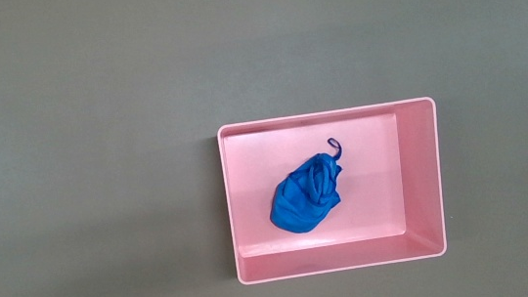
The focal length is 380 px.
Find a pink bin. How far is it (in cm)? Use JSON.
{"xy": [387, 218], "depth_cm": 66.6}
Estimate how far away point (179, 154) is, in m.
0.648
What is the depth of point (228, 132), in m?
0.616
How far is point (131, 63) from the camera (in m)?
0.629
